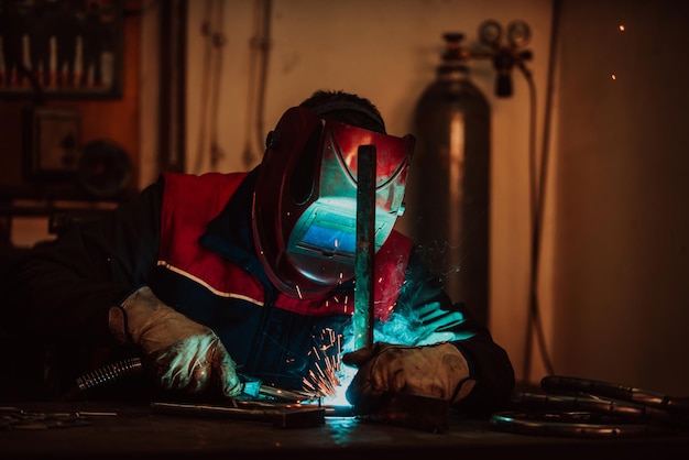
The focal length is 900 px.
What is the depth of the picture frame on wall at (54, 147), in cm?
405.5
